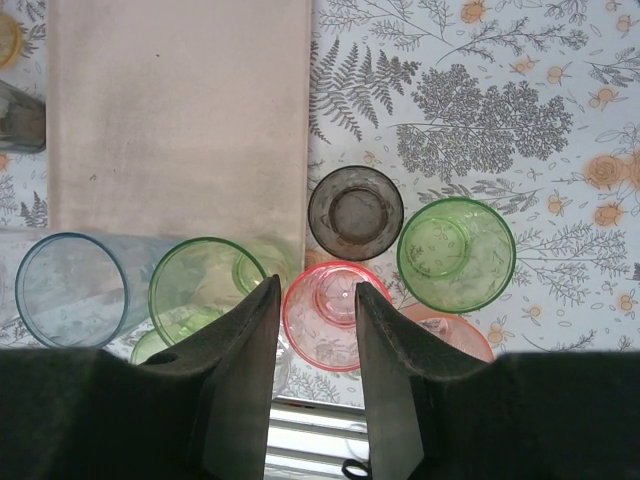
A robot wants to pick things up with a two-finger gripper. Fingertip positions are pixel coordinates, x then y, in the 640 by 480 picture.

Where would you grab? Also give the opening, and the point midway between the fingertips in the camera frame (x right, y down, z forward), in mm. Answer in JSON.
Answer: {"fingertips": [[276, 314], [368, 350]], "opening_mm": 81, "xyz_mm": [0, 78, 324]}

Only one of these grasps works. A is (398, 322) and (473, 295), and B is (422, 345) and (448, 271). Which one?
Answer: B

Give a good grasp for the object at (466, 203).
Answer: [[382, 264], [488, 310]]

